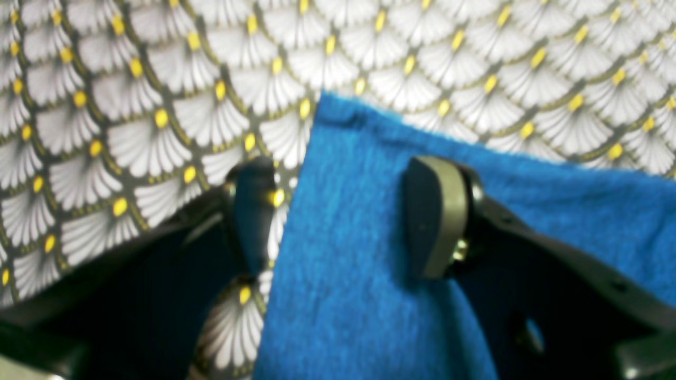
Let me check the distance from the point at (397, 249) to the point at (79, 255).
[A] 13cm
[B] 8cm
[A]
How far away from the viewer does the point at (397, 249) sit?
[A] 6cm
[B] 12cm
[C] 3cm
[B]
Determine the distance from the point at (334, 84) to the point at (649, 244).
[A] 146cm
[B] 15cm
[C] 69cm
[D] 32cm
[B]
